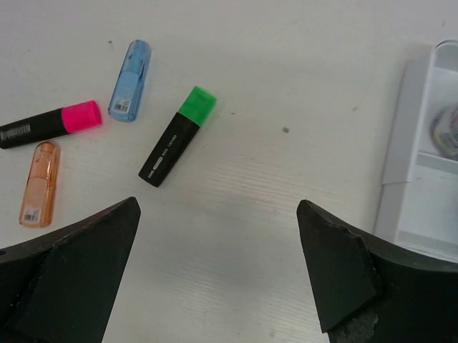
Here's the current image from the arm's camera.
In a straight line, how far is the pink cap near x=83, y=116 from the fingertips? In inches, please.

approximately 7.8 in

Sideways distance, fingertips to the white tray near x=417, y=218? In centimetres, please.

right 18.6 cm

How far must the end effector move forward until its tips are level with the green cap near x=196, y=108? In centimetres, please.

approximately 13.9 cm

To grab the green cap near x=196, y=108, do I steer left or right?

left

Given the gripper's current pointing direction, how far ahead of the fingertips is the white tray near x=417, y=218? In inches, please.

approximately 2.2 in

